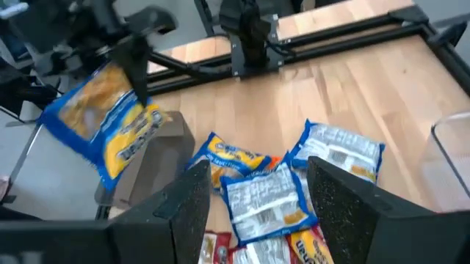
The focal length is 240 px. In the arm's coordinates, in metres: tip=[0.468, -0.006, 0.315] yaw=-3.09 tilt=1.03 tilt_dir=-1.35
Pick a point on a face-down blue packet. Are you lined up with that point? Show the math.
Face-down blue packet: at (261, 202)
Spot straight below the gripper: below the picture
Gap right in the picture ≈ -0.040 m
Gap up in the picture ≈ 0.083 m
Picture right, in the arm's axes = (cos(yaw), sin(yaw)) = (cos(-3.09), sin(-3.09)) = (-0.999, -0.052)
Picture up, in the arm's axes = (-sin(yaw), cos(yaw)) = (0.052, -0.999)
Move = gap right * picture right + gap up * picture up = -0.040 * (-0.999, -0.052) + 0.083 * (0.052, -0.999) = (0.044, -0.081) m
New position = tip + move = (0.468, -0.006) + (0.044, -0.081) = (0.512, -0.087) m
Distance to move = sqrt(0.044^2 + (-0.081)^2) = 0.092 m
Lined up (within 0.02 m)? 0.092 >= 0.02, so no
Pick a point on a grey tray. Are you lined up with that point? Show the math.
Grey tray: at (158, 157)
Spot straight below the gripper: below the picture
Gap right in the picture ≈ -0.244 m
Gap up in the picture ≈ 0.199 m
Picture right, in the arm's axes = (cos(yaw), sin(yaw)) = (cos(-3.09), sin(-3.09)) = (-0.999, -0.052)
Picture up, in the arm's axes = (-sin(yaw), cos(yaw)) = (0.052, -0.999)
Move = gap right * picture right + gap up * picture up = -0.244 * (-0.999, -0.052) + 0.199 * (0.052, -0.999) = (0.254, -0.186) m
New position = tip + move = (0.468, -0.006) + (0.254, -0.186) = (0.722, -0.192) m
Distance to move = sqrt(0.254^2 + (-0.186)^2) = 0.315 m
Lined up (within 0.02 m)? 0.315 >= 0.02, so no
